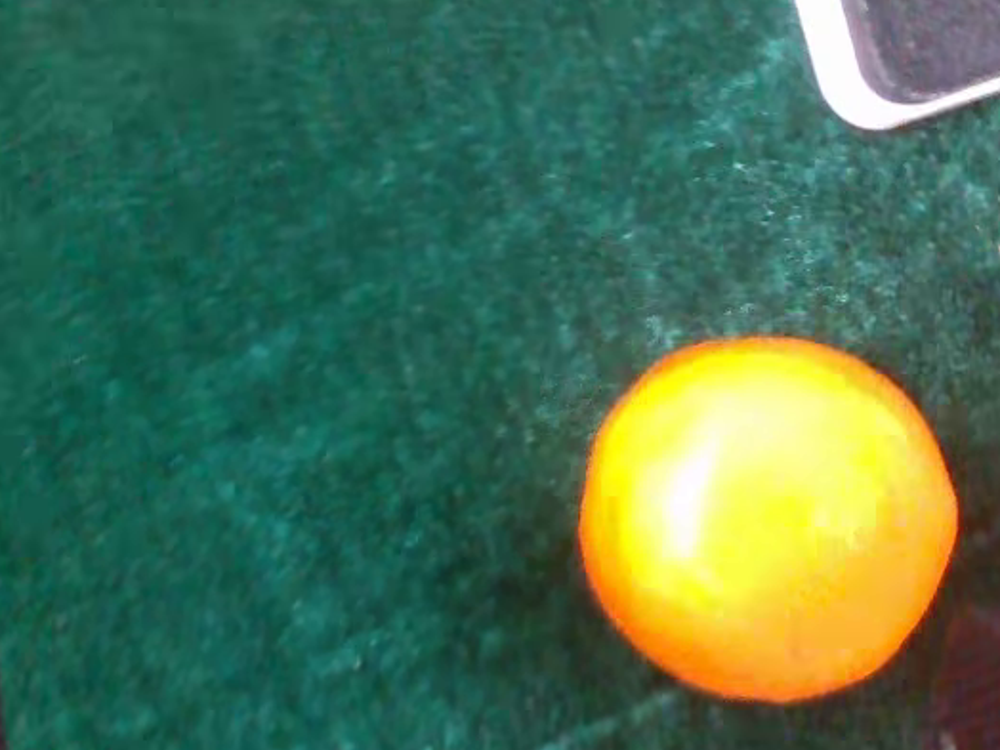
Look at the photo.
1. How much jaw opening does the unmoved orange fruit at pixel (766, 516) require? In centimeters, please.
7.4
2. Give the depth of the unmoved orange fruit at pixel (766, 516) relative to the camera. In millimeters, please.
223
